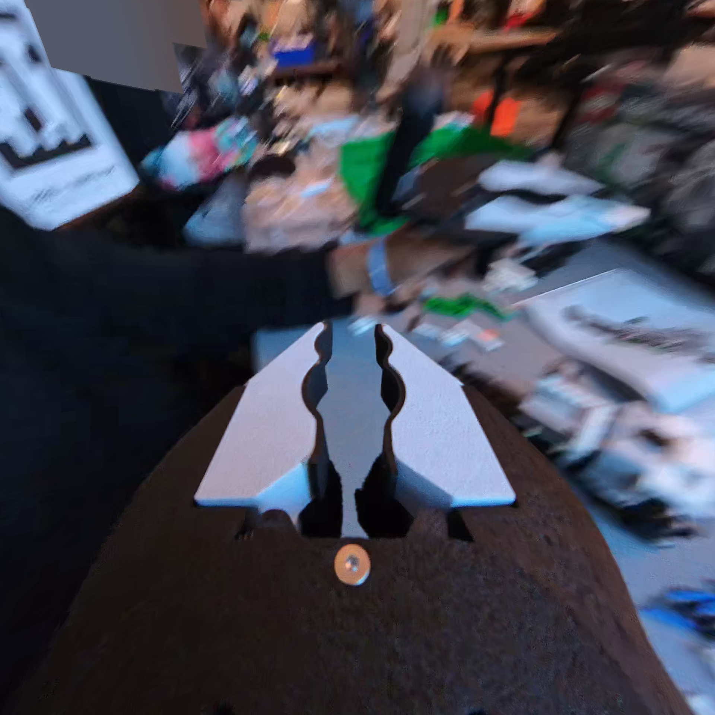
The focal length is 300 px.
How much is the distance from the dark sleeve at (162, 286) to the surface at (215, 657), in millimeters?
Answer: 401 mm
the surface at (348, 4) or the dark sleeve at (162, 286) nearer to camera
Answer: the dark sleeve at (162, 286)
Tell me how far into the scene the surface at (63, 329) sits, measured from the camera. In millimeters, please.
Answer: 300 mm
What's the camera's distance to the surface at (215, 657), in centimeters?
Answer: 4.0 cm
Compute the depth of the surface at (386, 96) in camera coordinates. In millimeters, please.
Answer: 1383 mm
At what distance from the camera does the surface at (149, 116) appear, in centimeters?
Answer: 78.3 cm
